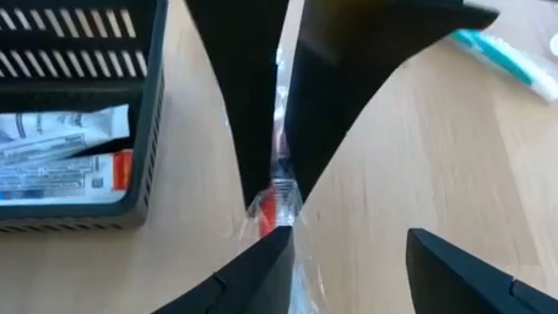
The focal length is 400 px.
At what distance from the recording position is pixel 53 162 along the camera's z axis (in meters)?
0.191

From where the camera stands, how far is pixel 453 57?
24.5cm

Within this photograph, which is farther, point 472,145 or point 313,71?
point 472,145

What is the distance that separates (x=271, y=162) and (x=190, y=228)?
0.306 ft

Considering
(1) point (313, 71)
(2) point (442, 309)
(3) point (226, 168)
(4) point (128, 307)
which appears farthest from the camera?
(3) point (226, 168)

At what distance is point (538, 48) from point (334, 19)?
8.57 inches

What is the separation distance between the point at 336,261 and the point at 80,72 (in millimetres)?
170

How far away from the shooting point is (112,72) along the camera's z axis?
0.741 ft

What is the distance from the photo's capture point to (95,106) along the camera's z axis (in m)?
0.225

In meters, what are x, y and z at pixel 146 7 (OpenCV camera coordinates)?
(-0.062, -0.070, 0.196)

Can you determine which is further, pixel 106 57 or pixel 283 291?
pixel 106 57

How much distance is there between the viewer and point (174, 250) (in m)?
0.186

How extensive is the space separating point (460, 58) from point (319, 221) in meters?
0.143

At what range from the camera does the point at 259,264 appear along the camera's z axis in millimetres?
81

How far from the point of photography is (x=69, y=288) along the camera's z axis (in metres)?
0.178

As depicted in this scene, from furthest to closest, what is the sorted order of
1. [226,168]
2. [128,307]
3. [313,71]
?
[226,168], [128,307], [313,71]

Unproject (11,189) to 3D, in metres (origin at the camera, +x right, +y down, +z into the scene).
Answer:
(-0.115, 0.014, 0.180)

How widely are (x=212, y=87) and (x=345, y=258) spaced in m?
0.122

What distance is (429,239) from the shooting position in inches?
3.65

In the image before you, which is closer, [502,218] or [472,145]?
[502,218]

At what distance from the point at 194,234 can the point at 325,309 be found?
7.0 cm

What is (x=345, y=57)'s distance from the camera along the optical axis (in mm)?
95

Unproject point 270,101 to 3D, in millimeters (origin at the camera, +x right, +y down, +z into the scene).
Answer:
(-2, -14, 99)
